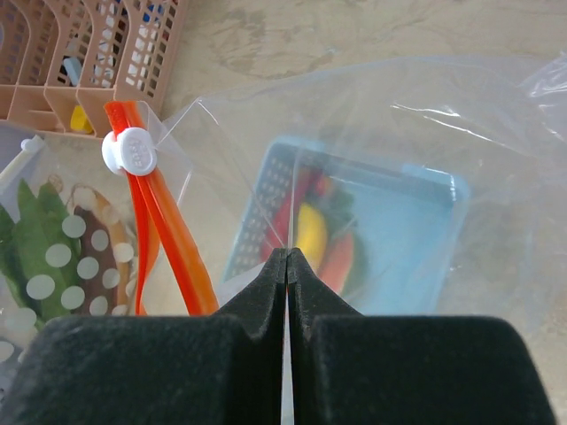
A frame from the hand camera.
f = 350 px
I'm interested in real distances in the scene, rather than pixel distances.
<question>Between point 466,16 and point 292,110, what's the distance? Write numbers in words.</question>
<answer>twenty-three centimetres</answer>
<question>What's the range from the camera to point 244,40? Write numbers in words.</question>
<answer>fifty-two centimetres</answer>
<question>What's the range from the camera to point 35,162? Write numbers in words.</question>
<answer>forty-two centimetres</answer>
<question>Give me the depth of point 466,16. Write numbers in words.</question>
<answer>forty centimetres</answer>
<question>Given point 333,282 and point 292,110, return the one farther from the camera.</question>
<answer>point 292,110</answer>
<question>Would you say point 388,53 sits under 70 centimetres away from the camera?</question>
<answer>yep</answer>
